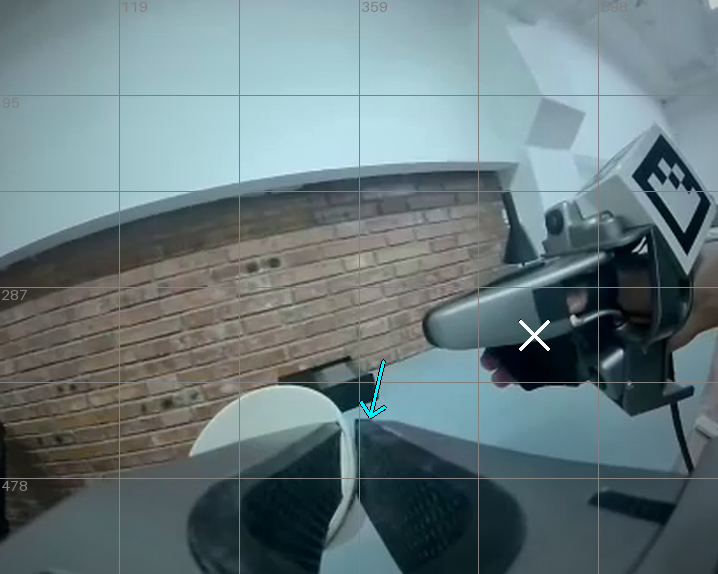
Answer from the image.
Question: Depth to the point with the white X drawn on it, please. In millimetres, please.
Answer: 130 mm

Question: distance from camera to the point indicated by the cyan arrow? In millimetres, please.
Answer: 623 mm

